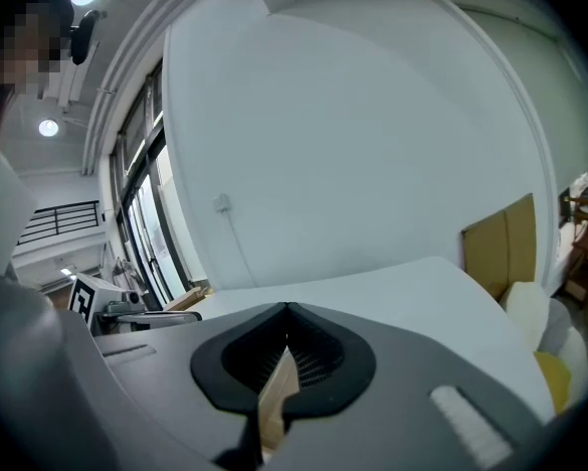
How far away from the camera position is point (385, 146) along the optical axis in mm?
502

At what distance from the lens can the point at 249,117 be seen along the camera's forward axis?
63.7cm

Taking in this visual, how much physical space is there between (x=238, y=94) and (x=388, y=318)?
1144 millimetres

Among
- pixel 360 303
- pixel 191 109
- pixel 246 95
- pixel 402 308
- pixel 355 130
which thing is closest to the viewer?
pixel 402 308

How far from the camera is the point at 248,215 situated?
0.767 meters

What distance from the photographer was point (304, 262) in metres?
0.721

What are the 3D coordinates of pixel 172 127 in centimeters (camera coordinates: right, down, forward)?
(-95.0, -84.2, 81.7)

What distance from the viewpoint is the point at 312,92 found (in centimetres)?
52.4

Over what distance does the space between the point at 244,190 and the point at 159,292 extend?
2.512 m

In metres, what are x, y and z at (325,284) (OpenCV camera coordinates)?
(0.115, 0.180, 0.542)

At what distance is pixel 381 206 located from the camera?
22.13 inches

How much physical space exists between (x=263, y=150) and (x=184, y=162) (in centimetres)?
65.0

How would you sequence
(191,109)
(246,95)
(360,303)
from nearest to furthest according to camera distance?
(360,303) → (246,95) → (191,109)

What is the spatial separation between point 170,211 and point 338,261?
76.13 inches

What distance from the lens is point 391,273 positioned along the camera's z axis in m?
0.423

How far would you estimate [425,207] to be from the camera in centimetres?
50.4

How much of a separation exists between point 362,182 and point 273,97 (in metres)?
0.597

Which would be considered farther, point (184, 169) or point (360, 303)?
point (184, 169)

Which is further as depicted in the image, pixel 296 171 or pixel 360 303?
pixel 296 171

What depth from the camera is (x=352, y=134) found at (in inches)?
20.84

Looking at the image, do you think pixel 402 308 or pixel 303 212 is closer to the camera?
pixel 402 308

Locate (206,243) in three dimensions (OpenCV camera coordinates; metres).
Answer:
(-0.578, 0.054, 0.915)

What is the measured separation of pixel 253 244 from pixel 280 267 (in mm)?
191
